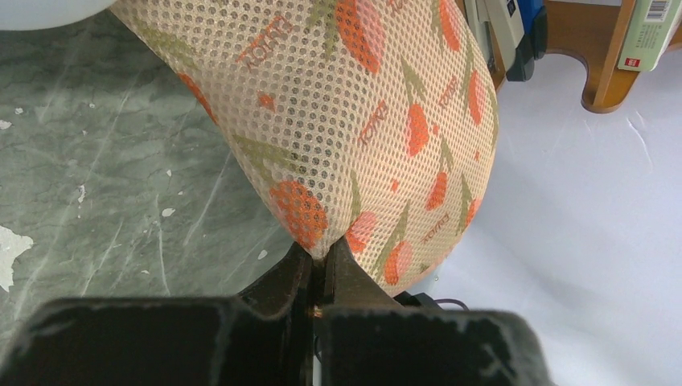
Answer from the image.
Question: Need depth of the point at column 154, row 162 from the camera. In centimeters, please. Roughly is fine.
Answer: 21 cm.

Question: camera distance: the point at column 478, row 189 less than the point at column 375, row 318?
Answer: No.

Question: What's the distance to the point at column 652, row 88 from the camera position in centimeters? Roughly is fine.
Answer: 48 cm.

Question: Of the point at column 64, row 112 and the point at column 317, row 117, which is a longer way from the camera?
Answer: The point at column 64, row 112.

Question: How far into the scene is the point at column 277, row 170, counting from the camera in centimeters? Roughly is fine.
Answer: 11 cm.

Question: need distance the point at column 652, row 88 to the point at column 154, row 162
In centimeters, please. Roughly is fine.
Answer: 63 cm.

